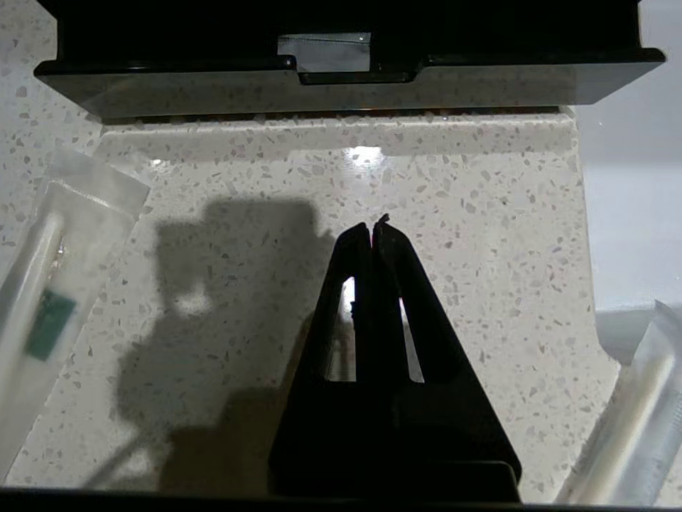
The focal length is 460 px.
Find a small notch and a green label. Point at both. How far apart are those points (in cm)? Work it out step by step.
Small notch: pixel (325, 52), depth ≈ 19.3 cm
Green label: pixel (50, 326), depth ≈ 19.7 cm
Difference across the image ≈ 16.5 cm
Depth difference = 19.7 - 19.3 = 0.4 cm
Straight-line distance = √(difference across the image² + depth difference²) = √(16.5² + 0.4²) = 16.5 cm
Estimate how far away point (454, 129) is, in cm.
21.1
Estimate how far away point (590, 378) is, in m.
0.206
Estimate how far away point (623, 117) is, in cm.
35.0
